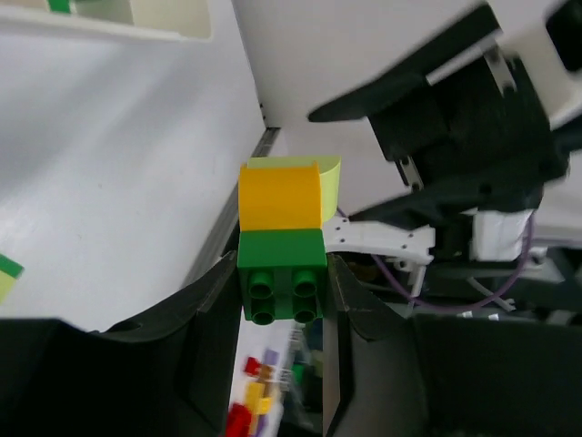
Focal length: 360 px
The z-distance from the camera to the spot at pixel 23,164 is 28.8 cm.
In camera coordinates, the spot at pixel 246,251 has a depth of 13.0 cm.
As the crow flies, the spot at pixel 23,164 to the spot at pixel 254,182 is 25.3 cm.
From where the picture was taken, the spot at pixel 276,217 is about 14.0 cm away.
